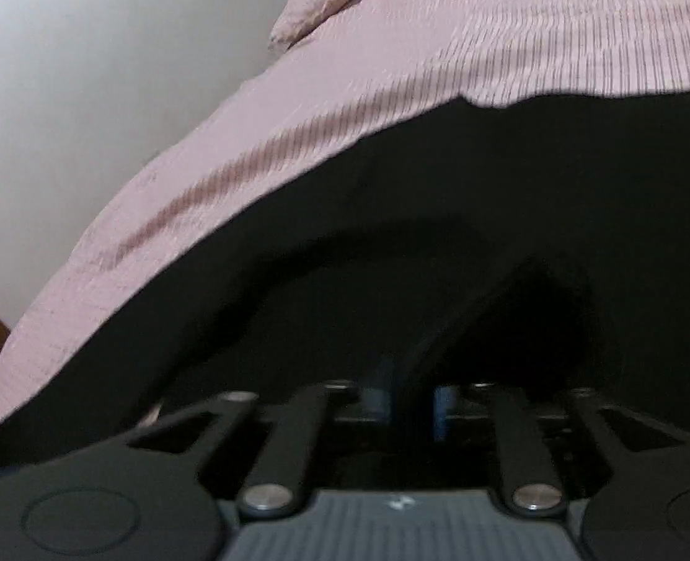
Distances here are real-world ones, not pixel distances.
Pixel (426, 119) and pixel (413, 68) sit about 10.7 centimetres from each other.
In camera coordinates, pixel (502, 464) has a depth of 6.4 centimetres.
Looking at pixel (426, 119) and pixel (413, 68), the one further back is pixel (413, 68).
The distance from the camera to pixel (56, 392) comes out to 31.6 centimetres.
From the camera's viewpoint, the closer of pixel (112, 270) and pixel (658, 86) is pixel (658, 86).
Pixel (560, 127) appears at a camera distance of 24.4 centimetres.
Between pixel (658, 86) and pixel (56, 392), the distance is 50.3 centimetres.
